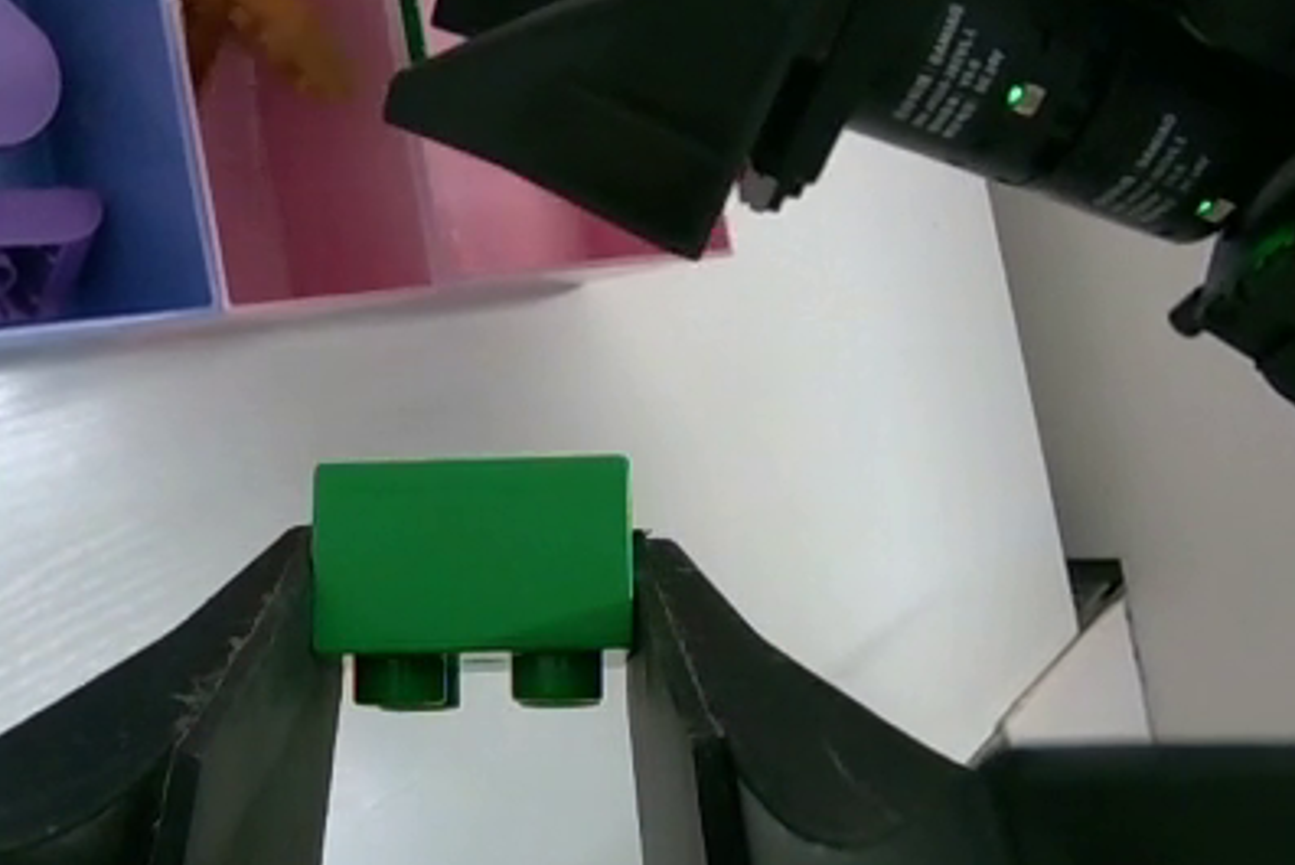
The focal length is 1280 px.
With +z pointing forward from the camera, does the green brick seen at (445, 553) have the lesser z coordinate compared with the purple end brick seen at (1, 252)? yes
Which half of the picture (left or right) would you mask so that the green brick seen at (445, 553) disappears? left
Would it be a mistake to say the purple end brick seen at (1, 252) is farther from the camera than the green brick seen at (445, 553)? no
For someone standing opposite the camera and facing it, is the purple end brick seen at (1, 252) to their right or left of the green brick seen at (445, 553)? right
With y measured upward from the image's bottom edge, is the y of the purple end brick seen at (1, 252) less than the y of the green brick seen at (445, 553)? no
